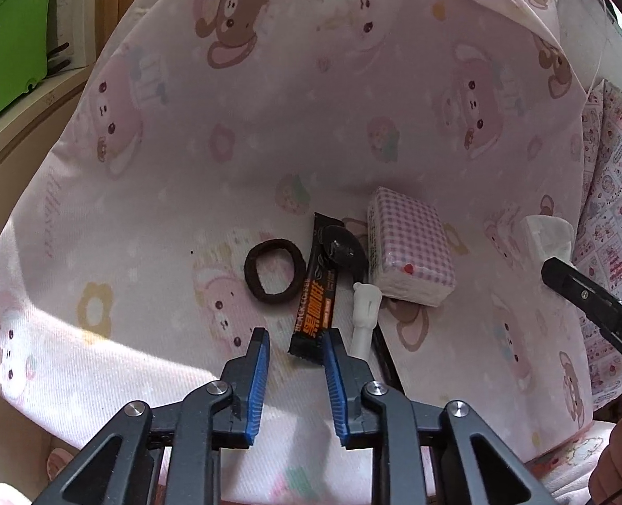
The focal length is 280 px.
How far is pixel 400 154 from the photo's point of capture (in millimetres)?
188

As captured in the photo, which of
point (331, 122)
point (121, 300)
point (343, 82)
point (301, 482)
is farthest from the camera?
point (331, 122)

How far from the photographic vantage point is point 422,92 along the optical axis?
0.159m

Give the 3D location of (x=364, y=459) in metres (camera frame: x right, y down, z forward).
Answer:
(0.028, 0.100, 0.104)

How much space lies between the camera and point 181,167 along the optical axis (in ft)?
0.536

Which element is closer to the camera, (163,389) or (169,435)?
(169,435)

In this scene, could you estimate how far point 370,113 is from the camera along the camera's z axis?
17.5cm

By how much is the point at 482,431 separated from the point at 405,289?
0.343 ft

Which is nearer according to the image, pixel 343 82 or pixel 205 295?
pixel 205 295

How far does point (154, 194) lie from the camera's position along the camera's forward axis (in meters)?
0.153

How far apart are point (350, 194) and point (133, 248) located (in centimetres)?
15.5

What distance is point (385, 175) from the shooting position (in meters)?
0.198

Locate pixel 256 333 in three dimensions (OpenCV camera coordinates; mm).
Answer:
(-23, 35, 115)

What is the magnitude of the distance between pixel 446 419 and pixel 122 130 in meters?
0.219

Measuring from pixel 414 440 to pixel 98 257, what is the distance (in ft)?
0.566

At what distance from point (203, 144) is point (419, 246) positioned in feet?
0.511

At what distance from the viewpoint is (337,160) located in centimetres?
19.4

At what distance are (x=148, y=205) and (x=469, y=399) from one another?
0.239 m

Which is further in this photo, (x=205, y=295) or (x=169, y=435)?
(x=205, y=295)

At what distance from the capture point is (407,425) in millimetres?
61

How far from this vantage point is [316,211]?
193 mm

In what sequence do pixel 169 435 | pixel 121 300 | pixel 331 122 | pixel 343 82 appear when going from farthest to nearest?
pixel 331 122 → pixel 343 82 → pixel 121 300 → pixel 169 435

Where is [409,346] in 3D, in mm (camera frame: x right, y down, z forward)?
(59, 55, 149)
